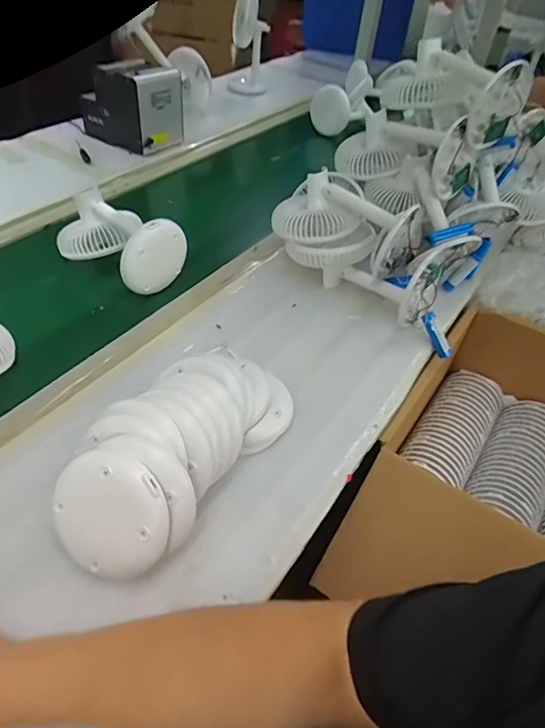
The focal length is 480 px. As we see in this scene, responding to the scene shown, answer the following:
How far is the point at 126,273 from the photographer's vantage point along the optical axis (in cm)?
65.1

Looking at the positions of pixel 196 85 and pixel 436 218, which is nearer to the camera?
pixel 436 218

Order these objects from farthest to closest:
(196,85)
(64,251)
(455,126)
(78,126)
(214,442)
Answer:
(196,85) → (78,126) → (64,251) → (455,126) → (214,442)

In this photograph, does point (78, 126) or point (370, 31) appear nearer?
point (78, 126)

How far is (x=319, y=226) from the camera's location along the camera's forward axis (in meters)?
0.714

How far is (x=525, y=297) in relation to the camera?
771mm

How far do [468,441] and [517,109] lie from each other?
0.501 m

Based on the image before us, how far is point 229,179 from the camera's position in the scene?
61.03 inches

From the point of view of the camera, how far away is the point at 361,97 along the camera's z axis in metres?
1.310

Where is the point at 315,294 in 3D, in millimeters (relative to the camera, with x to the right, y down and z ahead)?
(66, -106, 725)

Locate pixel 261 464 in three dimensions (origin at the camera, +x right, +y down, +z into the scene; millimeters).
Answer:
(-12, 111, 524)

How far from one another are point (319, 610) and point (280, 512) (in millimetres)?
131

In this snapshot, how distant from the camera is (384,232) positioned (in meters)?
0.681

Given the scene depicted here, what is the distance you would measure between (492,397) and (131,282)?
0.629m

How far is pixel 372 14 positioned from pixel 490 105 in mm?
1156

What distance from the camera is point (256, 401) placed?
0.511m

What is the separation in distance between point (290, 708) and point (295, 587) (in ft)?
0.611

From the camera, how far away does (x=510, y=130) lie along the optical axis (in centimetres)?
70.6

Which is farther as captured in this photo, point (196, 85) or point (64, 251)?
point (196, 85)

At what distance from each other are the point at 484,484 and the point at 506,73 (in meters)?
0.582

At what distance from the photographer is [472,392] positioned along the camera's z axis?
2.737ft

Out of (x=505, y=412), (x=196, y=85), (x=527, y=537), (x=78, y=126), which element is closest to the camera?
(x=527, y=537)

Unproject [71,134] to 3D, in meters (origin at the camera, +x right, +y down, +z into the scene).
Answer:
(-0.450, -0.513, 1.064)
